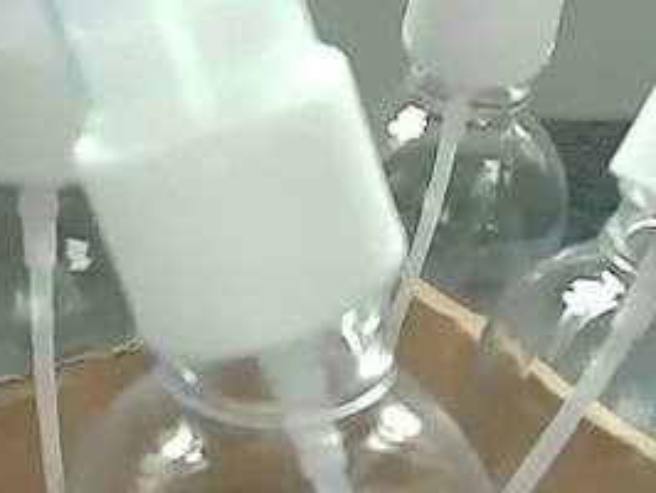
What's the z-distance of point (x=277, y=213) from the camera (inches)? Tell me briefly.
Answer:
The camera is separated from point (x=277, y=213) by 3.1 inches.
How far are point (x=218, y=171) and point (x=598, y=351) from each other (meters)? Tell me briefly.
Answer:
Going straight from point (x=218, y=171) to point (x=598, y=351) covers 0.078 meters.
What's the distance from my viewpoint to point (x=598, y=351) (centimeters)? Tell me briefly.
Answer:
The distance between the lens and point (x=598, y=351) is 14.1 centimeters.
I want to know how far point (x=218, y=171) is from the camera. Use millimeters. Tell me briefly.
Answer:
Measured from the camera, point (x=218, y=171) is 78 millimeters away.
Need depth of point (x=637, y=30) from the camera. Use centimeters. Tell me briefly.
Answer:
Point (x=637, y=30) appears at a camera distance of 44.7 centimeters.
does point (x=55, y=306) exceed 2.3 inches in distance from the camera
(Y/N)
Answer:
Y
